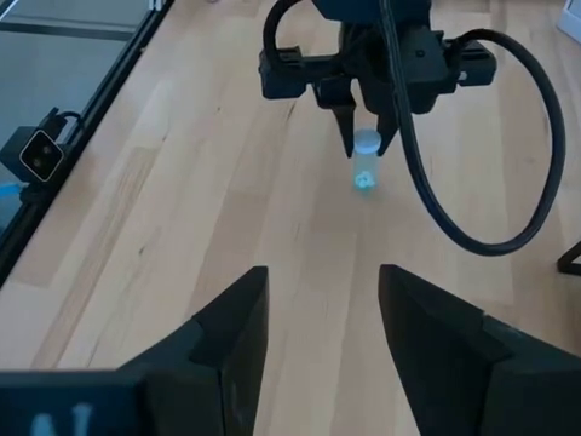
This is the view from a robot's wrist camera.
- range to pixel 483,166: 16 in
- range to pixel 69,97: 70 in
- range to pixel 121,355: 13 in
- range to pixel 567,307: 13 in
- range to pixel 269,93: 12 in
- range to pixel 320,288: 14 in
